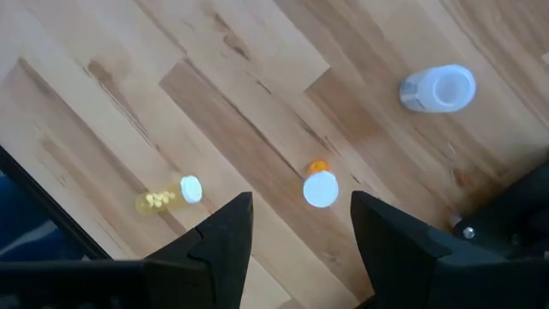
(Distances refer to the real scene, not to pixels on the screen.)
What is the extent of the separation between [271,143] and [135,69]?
153 millimetres

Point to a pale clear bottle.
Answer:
(437, 88)

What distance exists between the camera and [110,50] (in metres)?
0.27

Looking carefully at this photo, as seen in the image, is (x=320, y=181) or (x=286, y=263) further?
(x=286, y=263)

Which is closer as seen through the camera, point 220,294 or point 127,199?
point 220,294

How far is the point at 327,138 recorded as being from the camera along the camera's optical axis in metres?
0.27

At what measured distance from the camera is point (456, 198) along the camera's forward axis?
0.26 m

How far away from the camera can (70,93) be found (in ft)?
0.94

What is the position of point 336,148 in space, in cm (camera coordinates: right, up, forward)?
(5.4, 0.6, 26.5)

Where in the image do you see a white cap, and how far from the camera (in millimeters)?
(322, 188), 209 millimeters

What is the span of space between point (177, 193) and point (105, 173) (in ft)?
0.27

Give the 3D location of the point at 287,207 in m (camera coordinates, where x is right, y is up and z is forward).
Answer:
(0.008, -0.053, 0.282)

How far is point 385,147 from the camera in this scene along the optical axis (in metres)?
0.26

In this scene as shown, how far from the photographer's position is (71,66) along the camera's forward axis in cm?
28.0

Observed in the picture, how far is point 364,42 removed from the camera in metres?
0.24

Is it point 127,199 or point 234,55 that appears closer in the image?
point 234,55

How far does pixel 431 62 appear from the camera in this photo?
0.24 meters

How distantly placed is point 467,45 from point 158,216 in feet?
1.12

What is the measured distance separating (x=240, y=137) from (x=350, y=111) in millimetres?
108
